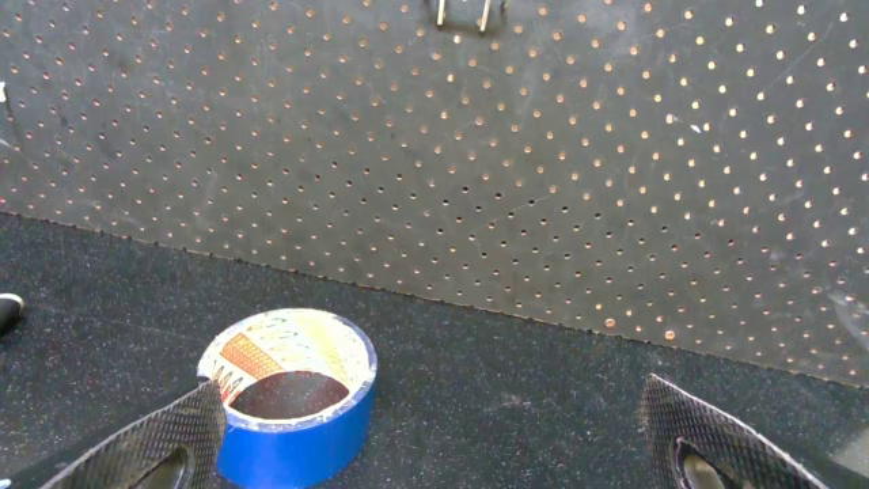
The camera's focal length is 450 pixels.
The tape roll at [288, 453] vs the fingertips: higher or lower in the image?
lower
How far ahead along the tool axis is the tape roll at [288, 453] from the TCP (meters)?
0.067 m
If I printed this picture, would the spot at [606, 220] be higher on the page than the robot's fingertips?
yes
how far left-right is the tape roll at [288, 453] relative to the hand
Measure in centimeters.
left: 7.1 cm
